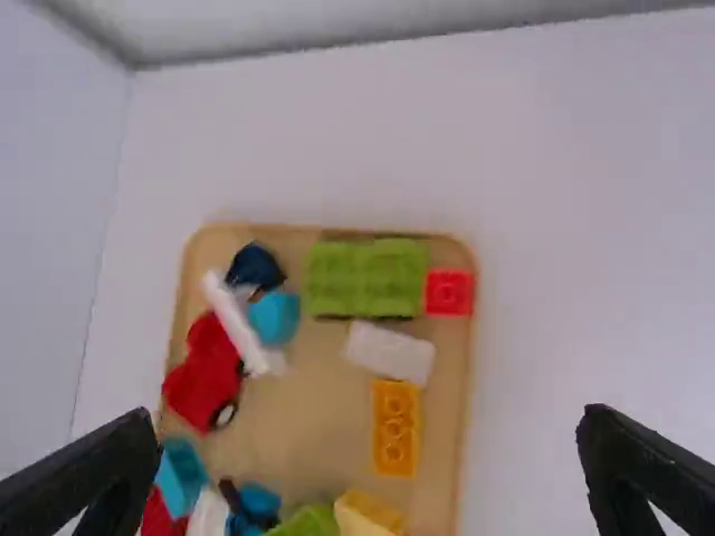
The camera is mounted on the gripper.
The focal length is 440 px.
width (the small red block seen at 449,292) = 3.5cm.
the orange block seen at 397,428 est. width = 3.3cm.
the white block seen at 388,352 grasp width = 3.4cm.
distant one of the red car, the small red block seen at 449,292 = The red car.
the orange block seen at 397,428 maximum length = 6.6cm.
